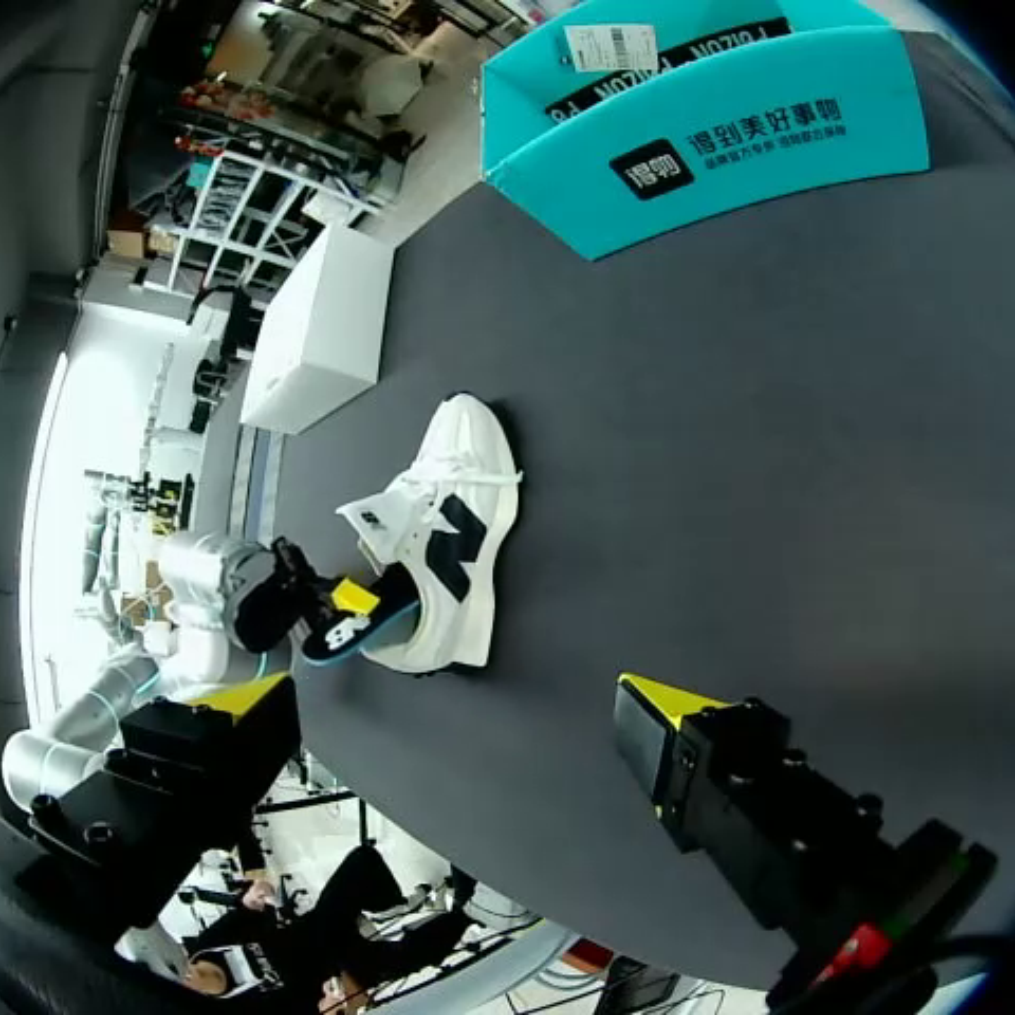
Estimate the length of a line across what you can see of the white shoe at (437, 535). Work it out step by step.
True span ≈ 14.7 cm
Edge pixels: (363, 549), (515, 521)
Span in pixels = √((515 - 363)² + (549 - 521)²) = 155 px
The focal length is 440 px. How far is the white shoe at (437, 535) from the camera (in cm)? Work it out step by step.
Distance from the camera = focal length × true span / span in pixels = 440 × 14.7 / 155 = 41.7 cm
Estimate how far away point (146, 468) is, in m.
3.326
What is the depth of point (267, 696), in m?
0.092
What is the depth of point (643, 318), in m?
0.344
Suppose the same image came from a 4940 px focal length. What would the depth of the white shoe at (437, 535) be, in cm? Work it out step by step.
Distance from the camera = focal length × true span / span in pixels = 4940 × 14.7 / 155 = 468.5 cm
